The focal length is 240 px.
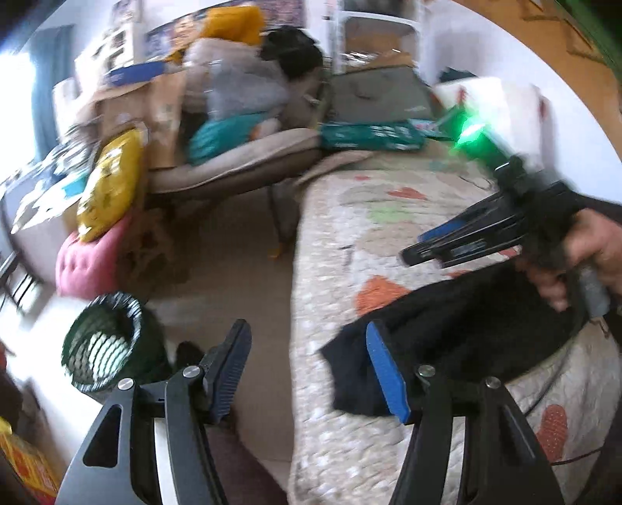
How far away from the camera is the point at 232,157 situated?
0.57 metres

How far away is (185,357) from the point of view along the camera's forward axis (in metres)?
0.48

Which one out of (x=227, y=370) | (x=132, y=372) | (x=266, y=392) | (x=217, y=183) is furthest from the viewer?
(x=217, y=183)

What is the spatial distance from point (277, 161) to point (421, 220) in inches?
15.30

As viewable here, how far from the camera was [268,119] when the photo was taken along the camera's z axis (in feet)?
2.31

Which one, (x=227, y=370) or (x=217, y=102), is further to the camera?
(x=217, y=102)

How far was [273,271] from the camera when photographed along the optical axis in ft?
2.66

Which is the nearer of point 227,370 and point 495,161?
point 227,370

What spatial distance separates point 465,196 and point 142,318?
0.80 meters

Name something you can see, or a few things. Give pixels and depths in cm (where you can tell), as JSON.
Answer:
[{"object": "teal box", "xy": [369, 136], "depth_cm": 61.6}, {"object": "bed", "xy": [369, 241], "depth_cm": 38.2}, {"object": "green mesh basket", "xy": [105, 350]}, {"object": "black pants", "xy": [459, 342]}]

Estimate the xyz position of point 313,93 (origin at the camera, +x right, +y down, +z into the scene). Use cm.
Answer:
(2.1, -74.9, 87.7)

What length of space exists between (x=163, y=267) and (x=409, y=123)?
998 millimetres

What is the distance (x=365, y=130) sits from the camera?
63.6 centimetres

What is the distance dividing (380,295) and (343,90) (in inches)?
34.28

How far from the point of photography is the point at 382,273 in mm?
327

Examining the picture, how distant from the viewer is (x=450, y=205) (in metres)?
0.46

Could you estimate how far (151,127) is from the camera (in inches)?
21.41

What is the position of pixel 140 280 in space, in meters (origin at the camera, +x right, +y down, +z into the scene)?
(-0.526, 0.061, 0.608)
